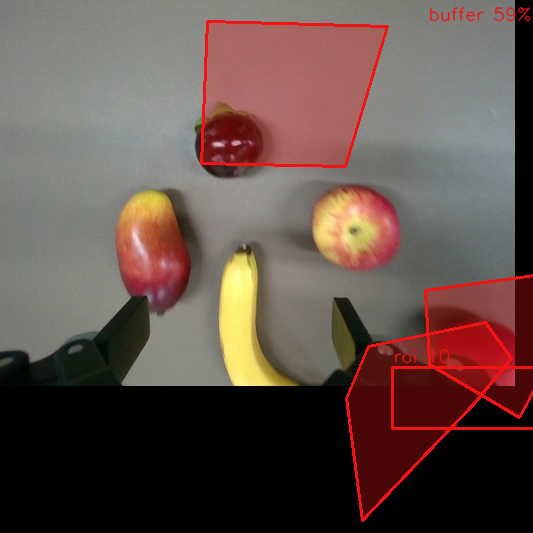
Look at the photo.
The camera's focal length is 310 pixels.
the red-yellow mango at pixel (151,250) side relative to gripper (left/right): left
